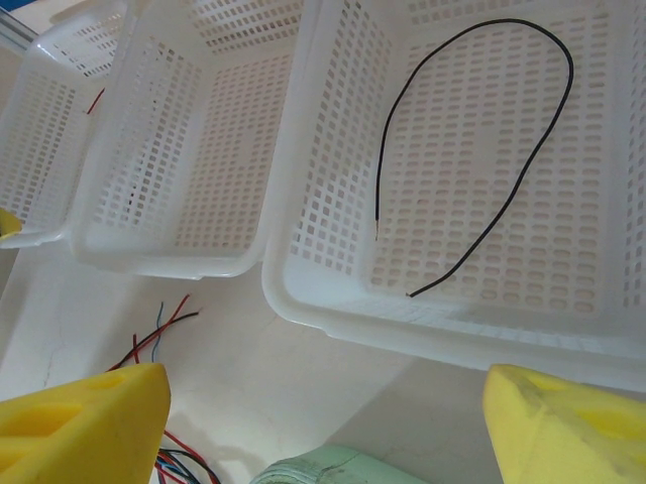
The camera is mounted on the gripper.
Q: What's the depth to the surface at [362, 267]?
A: 0.364 m
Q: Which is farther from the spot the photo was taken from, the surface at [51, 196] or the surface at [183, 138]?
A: the surface at [51, 196]
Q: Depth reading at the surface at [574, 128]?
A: 0.315 m
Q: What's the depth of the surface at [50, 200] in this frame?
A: 0.633 m
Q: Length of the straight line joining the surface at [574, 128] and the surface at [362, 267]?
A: 0.207 m
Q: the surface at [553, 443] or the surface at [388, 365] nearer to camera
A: the surface at [553, 443]
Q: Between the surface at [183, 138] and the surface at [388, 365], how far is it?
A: 0.388 m
